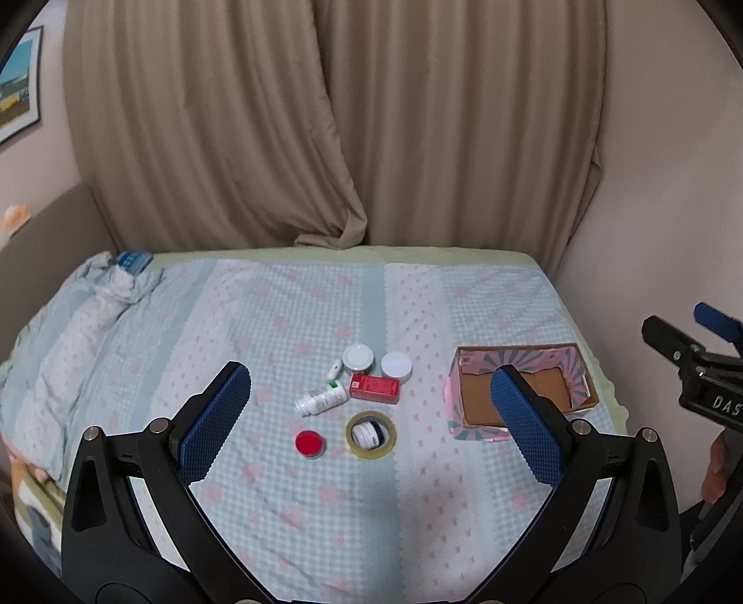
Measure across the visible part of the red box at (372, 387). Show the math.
Actual span ≈ 10.2 cm
Edges: (349, 384), (399, 391)
Span in pixels = √((399 − 349)² + (391 − 384)²) = 50 px
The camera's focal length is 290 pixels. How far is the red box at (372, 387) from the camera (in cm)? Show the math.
Depth = focal length × actual span ÷ span in pixels = 290 × 10.2 ÷ 50 = 59.2 cm
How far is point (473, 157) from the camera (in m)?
0.837
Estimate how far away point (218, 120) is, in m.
0.702
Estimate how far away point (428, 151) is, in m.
0.821
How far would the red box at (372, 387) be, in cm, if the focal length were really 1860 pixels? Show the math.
Depth = focal length × actual span ÷ span in pixels = 1860 × 10.2 ÷ 50 = 379.4 cm
